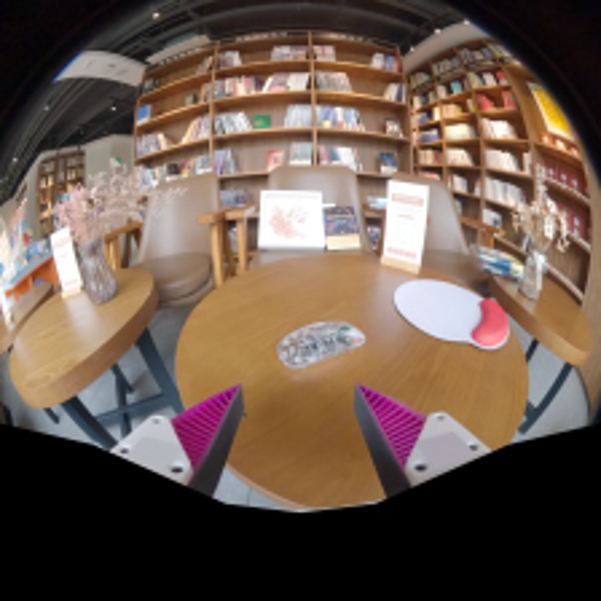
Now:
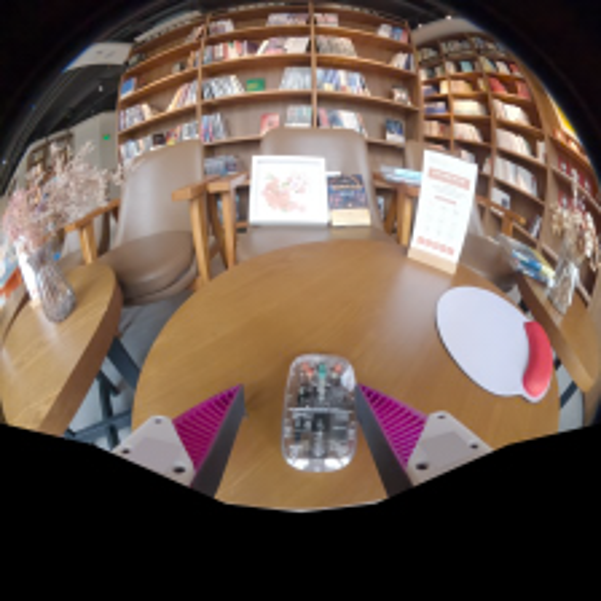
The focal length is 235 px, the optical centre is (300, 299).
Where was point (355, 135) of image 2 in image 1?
[348, 171]
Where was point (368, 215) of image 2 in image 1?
[359, 241]
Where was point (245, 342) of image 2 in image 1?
[259, 307]
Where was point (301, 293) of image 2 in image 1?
[298, 284]
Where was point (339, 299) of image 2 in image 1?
[323, 286]
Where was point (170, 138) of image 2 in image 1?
[184, 169]
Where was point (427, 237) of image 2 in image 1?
[395, 247]
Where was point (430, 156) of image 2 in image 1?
[393, 185]
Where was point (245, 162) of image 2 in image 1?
[253, 196]
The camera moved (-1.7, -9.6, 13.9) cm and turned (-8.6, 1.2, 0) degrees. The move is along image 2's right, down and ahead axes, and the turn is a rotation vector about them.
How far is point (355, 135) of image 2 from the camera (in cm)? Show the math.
In image 1: (348, 171)
Lens distortion: too large to triangulate
Estimated depth ≈ 82.0 cm
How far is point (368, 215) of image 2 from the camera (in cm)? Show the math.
In image 1: (359, 241)
Lens distortion: too large to triangulate
Estimated depth ≈ 83.6 cm
